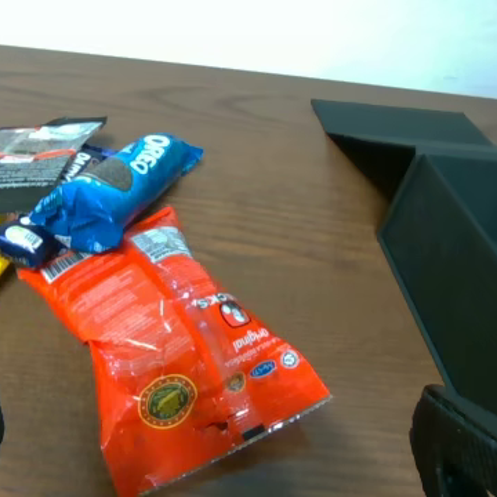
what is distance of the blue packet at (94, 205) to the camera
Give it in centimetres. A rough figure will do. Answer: 25 cm
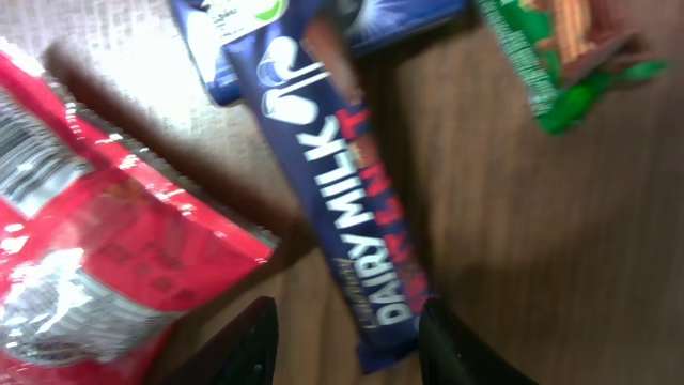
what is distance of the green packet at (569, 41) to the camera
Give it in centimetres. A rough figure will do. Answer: 10 cm
